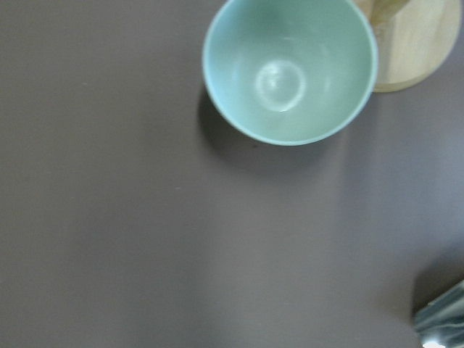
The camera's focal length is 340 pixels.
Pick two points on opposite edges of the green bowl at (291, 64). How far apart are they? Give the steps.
Actual size: about 12.8 cm
Opposite edges: (204, 72), (375, 72)
Size in the image = 375 - 204 = 171 px
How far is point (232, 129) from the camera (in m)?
0.31
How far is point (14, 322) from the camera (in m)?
0.30
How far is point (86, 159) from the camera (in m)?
0.31
